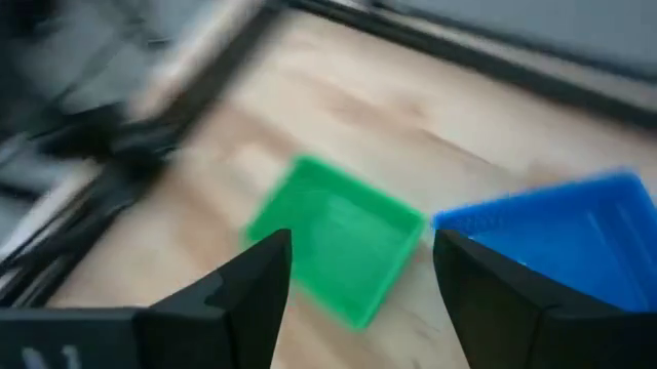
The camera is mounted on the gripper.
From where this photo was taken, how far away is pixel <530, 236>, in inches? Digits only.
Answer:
12.1
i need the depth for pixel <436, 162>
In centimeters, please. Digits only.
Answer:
36.3
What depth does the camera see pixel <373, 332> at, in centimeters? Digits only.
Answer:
32.7
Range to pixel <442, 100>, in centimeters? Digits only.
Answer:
38.6
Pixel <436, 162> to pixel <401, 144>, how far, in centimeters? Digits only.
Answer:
4.6
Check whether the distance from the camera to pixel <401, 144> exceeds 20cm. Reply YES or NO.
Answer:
YES
